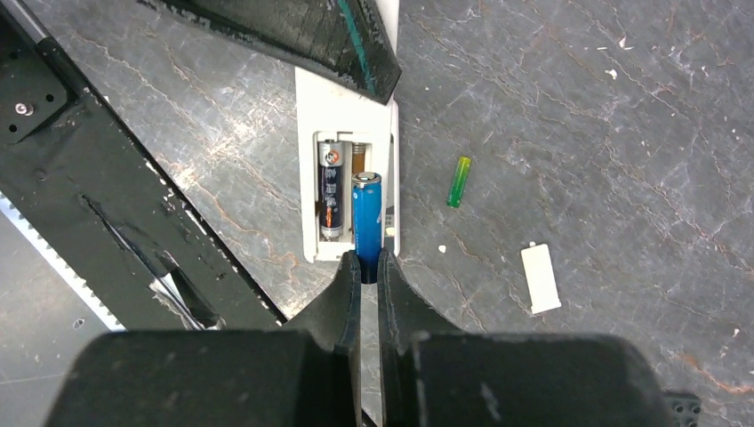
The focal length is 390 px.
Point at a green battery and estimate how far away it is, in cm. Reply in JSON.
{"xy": [458, 181], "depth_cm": 32.1}
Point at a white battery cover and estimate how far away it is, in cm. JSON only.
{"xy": [541, 277], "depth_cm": 34.1}
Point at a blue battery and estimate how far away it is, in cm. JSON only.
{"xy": [366, 223], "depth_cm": 13.3}
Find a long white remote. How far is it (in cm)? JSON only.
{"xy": [347, 142], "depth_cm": 14.9}
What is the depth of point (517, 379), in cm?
3.1
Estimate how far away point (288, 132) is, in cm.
32.1
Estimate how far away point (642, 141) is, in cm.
32.6
